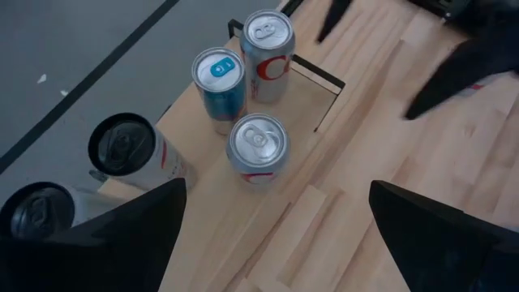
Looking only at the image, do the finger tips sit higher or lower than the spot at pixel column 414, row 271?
Higher.
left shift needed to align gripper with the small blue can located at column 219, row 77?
Yes.
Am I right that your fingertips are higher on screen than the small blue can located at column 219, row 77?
No.
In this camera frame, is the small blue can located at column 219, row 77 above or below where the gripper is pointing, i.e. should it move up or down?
Up.
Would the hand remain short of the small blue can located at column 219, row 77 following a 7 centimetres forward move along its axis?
Yes.
